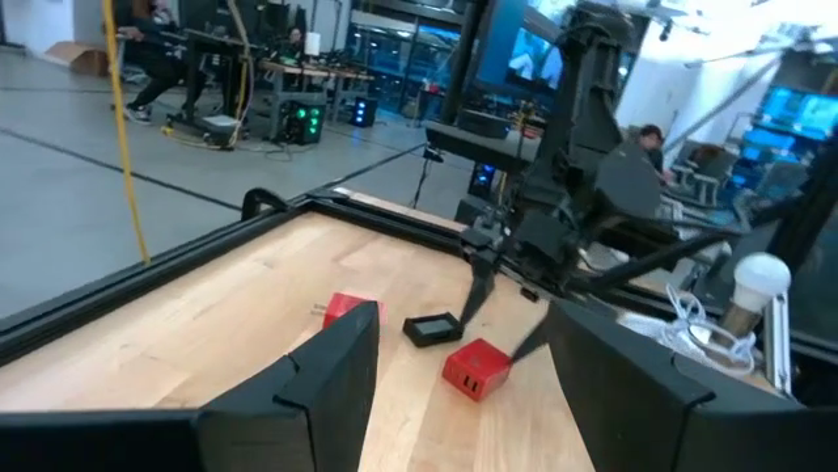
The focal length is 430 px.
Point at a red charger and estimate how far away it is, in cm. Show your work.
Location: (475, 371)
Endpoints: (457, 352), (499, 385)
Span in pixels = √((499 - 457)² + (385 - 352)²) = 53 px
Physical span ≈ 5.0 cm
Depth = focal length · physical span / span in pixels = 430 · 5.0 / 53 = 40.6 cm
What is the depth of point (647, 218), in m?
0.39
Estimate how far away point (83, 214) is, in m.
2.25
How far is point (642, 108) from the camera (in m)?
4.53
